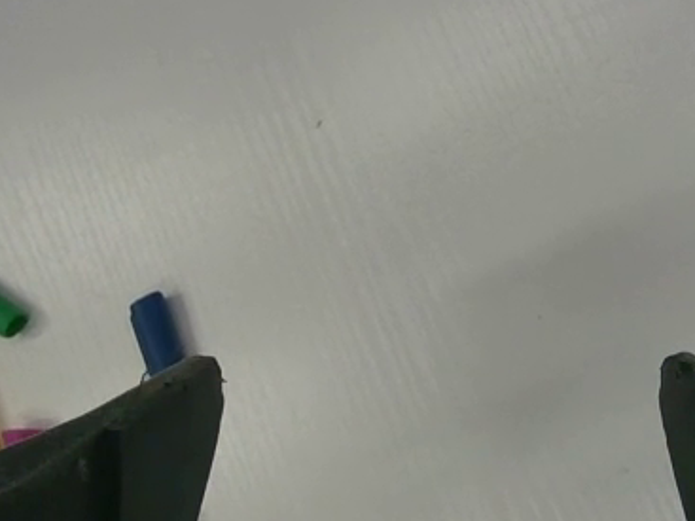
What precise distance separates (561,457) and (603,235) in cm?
7.2

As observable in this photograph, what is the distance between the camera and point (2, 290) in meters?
0.275

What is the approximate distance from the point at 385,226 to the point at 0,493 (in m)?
0.171

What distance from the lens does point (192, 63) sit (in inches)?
10.35

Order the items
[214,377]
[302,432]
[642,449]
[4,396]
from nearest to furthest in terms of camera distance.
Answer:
[214,377]
[642,449]
[302,432]
[4,396]

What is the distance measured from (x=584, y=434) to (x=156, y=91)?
183 millimetres

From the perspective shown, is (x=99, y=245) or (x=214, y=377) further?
(x=99, y=245)

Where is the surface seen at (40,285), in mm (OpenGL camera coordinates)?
(-105, -9, -272)

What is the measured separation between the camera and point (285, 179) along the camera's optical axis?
254mm

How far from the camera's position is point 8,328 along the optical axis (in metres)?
0.267

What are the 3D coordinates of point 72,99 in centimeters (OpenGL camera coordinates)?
(-9.4, 5.5, -27.2)

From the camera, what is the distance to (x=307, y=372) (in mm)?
249

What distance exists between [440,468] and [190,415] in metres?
0.123

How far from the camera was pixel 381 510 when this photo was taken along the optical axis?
24.1 cm

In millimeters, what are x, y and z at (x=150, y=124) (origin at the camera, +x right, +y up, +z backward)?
(-66, 46, -265)

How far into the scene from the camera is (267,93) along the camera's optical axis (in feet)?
0.841

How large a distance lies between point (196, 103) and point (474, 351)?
4.94 inches

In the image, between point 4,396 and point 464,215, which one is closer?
point 464,215

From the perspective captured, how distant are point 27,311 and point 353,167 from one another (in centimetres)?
12.5

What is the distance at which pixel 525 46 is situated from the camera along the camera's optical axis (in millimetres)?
237

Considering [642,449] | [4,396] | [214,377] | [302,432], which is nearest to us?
[214,377]

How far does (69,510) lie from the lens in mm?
94
